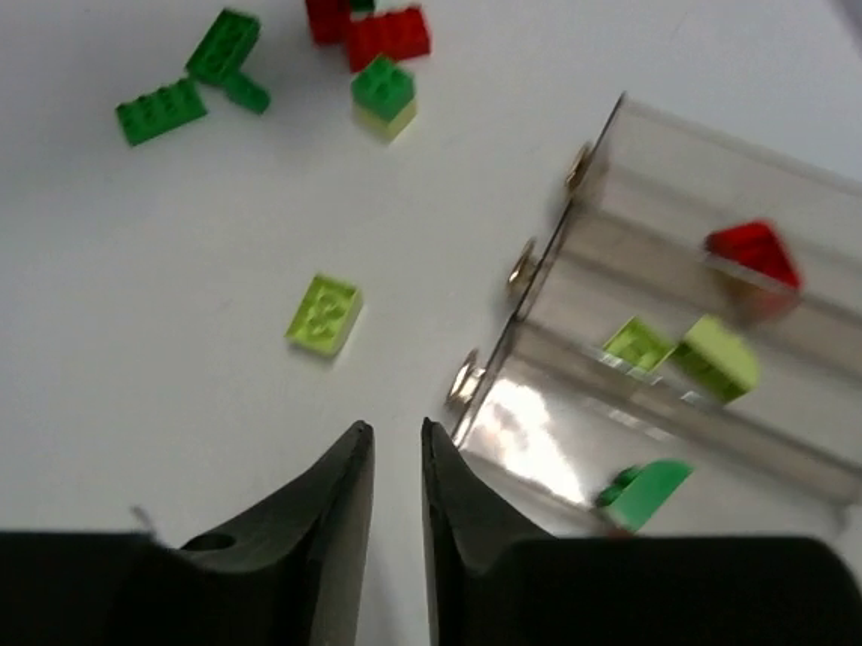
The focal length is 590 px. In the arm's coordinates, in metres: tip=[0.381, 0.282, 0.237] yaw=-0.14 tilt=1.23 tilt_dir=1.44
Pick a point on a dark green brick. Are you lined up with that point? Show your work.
Dark green brick: pixel (383, 89)
Going straight down, the gripper lands at: (419, 518)
Error right in the image ≈ -0.025 m
Error up in the image ≈ 0.280 m
Image right, in the arm's axes = (cos(yaw), sin(yaw)) = (cos(-0.14), sin(-0.14)) = (0.990, -0.140)
Image up, in the arm's axes = (-sin(yaw), cos(yaw)) = (0.140, 0.990)
Move = error right × image right + error up × image up = -0.025 × (0.990, -0.140) + 0.280 × (0.140, 0.990) = (0.014, 0.281) m
Target = tip + move = (0.381, 0.282) + (0.014, 0.281) = (0.395, 0.563) m
Length of the move = √(0.014² + 0.281²) = 0.281 m
Lined up (within 0.02 m)? 0.281 ≥ 0.02, so no
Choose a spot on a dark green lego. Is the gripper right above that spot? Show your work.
Dark green lego: pixel (172, 106)
Going straight down, the gripper lands at: (419, 518)
Error right in the image ≈ -0.189 m
Error up in the image ≈ 0.299 m
Image right, in the arm's axes = (cos(yaw), sin(yaw)) = (cos(-0.14), sin(-0.14)) = (0.990, -0.140)
Image up, in the arm's axes = (-sin(yaw), cos(yaw)) = (0.140, 0.990)
Move = error right × image right + error up × image up = -0.189 × (0.990, -0.140) + 0.299 × (0.140, 0.990) = (-0.145, 0.322) m
Target = tip + move = (0.381, 0.282) + (-0.145, 0.322) = (0.236, 0.604) m
Length of the move = √((-0.145)² + 0.322²) = 0.353 m
Lined up (within 0.02 m)? 0.353 ≥ 0.02, so no
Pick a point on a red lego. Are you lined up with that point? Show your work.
Red lego: pixel (397, 33)
Going straight down, the gripper lands at: (419, 518)
Error right in the image ≈ -0.018 m
Error up in the image ≈ 0.346 m
Image right, in the arm's axes = (cos(yaw), sin(yaw)) = (cos(-0.14), sin(-0.14)) = (0.990, -0.140)
Image up, in the arm's axes = (-sin(yaw), cos(yaw)) = (0.140, 0.990)
Move = error right × image right + error up × image up = -0.018 × (0.990, -0.140) + 0.346 × (0.140, 0.990) = (0.031, 0.345) m
Target = tip + move = (0.381, 0.282) + (0.031, 0.345) = (0.412, 0.627) m
Length of the move = √(0.031² + 0.345²) = 0.346 m
Lined up (within 0.02 m)? 0.346 ≥ 0.02, so no
